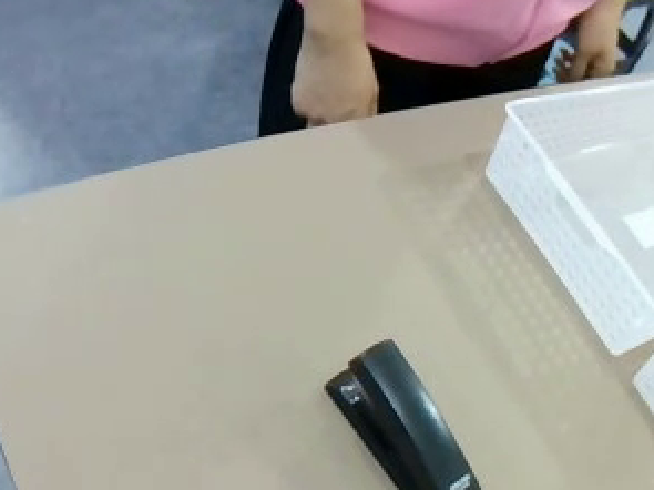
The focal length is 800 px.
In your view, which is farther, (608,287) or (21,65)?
(21,65)

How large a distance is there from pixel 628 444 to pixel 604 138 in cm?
30.9

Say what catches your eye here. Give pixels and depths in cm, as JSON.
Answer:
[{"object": "stapler", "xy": [404, 433], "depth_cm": 45.6}]

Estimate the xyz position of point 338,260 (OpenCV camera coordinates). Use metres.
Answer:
(0.008, 0.011, 0.580)

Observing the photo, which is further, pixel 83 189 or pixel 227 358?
pixel 83 189

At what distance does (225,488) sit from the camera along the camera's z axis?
1.500 feet

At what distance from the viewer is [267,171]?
0.615 m

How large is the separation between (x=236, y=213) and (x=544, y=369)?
0.825 ft

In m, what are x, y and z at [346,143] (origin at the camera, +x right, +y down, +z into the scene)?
(0.016, -0.084, 0.654)

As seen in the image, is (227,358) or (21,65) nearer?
(227,358)

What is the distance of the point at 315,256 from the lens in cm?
57.7

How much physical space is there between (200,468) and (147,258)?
0.155 meters

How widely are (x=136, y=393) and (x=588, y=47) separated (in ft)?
2.293

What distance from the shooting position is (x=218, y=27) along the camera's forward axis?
2.127 meters

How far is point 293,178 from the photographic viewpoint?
2.027ft

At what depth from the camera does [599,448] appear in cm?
53.9

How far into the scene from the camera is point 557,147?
694 mm

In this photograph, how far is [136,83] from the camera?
1934 millimetres
